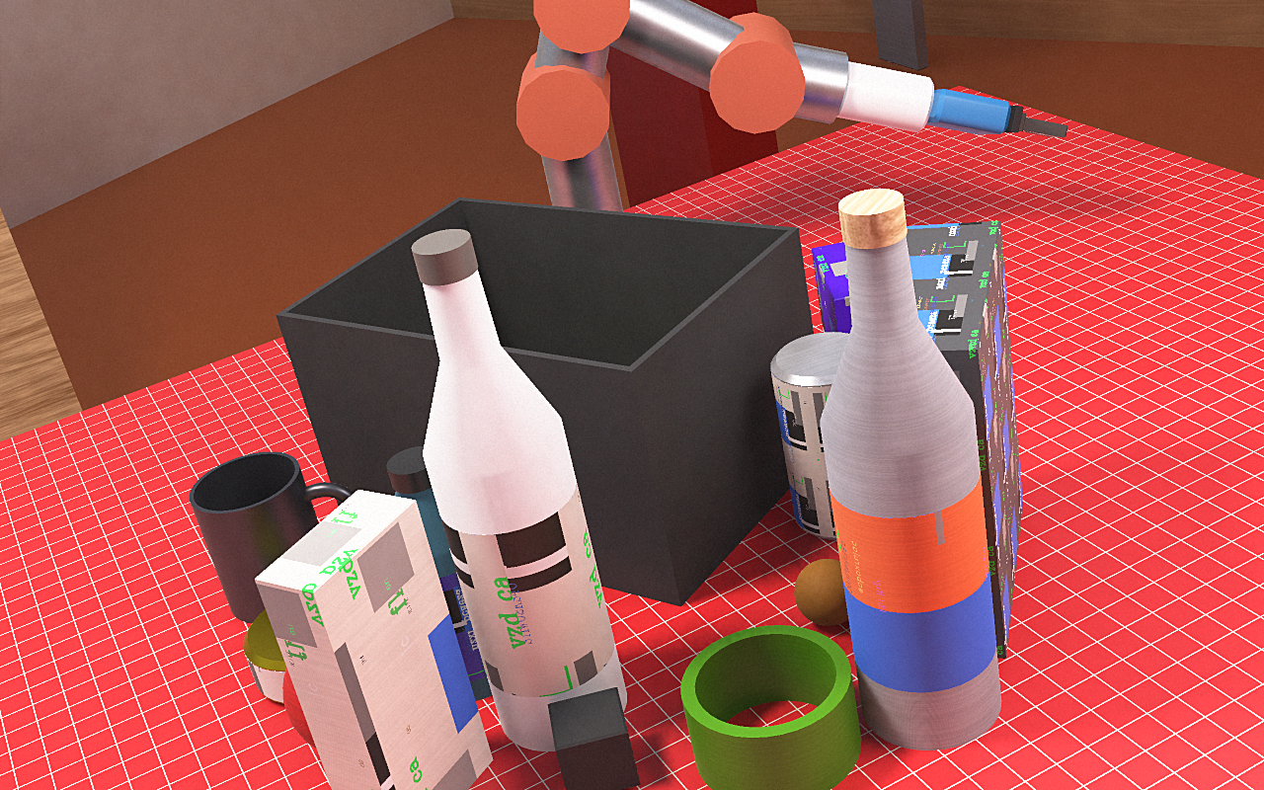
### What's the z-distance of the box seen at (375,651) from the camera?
~31.4 inches

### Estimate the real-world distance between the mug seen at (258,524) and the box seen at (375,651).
~10.1 inches

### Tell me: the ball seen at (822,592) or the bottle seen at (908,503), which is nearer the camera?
the bottle

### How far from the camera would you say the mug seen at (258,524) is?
~40.3 inches

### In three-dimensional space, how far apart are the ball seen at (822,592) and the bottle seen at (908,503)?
~6.8 inches

